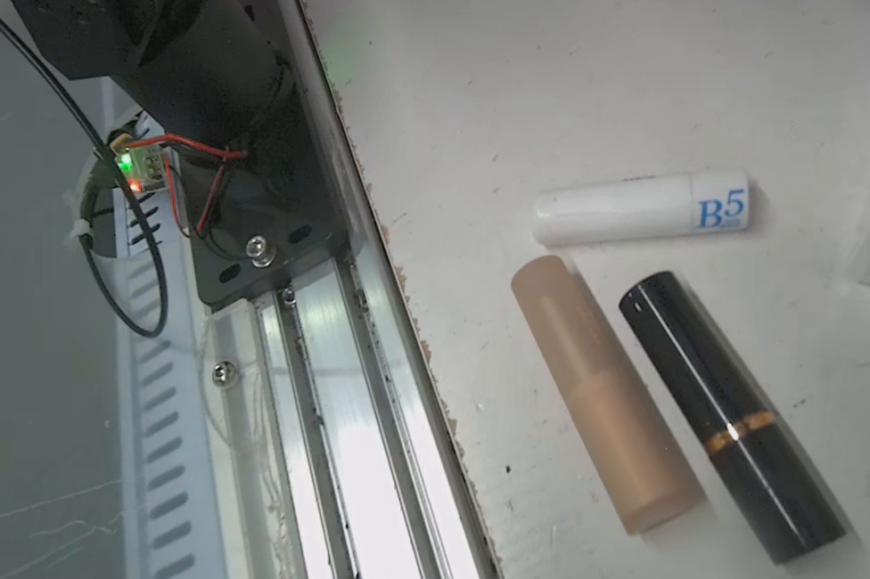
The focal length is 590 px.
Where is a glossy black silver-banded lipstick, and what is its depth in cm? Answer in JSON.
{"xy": [740, 427], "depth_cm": 16.2}
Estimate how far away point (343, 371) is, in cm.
22.4
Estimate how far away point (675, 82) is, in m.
0.22
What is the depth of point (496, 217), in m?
0.23
